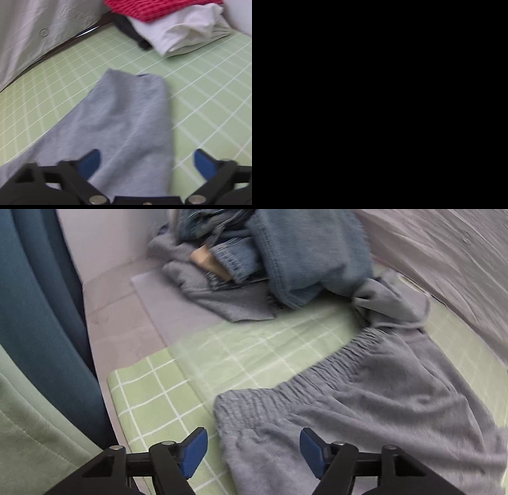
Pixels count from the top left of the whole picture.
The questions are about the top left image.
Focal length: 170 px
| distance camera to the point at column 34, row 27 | 407 mm. |
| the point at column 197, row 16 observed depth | 308 mm. |
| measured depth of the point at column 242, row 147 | 181 mm. |
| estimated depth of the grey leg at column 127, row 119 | 254 mm. |
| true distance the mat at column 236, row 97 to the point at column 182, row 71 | 115 mm. |
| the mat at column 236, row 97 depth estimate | 236 mm. |
